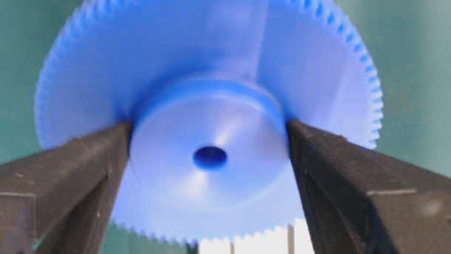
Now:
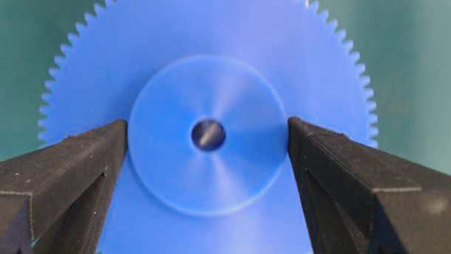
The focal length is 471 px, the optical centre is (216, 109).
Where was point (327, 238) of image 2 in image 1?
on the gripper
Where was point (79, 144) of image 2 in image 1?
on the gripper
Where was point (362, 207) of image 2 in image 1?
on the gripper
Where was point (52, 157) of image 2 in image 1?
on the gripper
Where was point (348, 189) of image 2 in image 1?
on the gripper
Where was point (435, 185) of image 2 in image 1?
on the gripper
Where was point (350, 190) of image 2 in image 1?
on the gripper
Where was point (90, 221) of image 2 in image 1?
on the gripper
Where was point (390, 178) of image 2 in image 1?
on the gripper
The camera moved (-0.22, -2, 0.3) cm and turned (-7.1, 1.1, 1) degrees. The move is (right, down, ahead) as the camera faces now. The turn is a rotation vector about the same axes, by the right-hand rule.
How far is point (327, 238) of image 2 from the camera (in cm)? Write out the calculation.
Same point in image 1: it moves with the camera, so can't triangulate
Depth by eye ≈ 12.6 cm
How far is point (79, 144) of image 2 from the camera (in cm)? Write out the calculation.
Same point in image 1: it moves with the camera, so can't triangulate
Depth by eye ≈ 13.0 cm
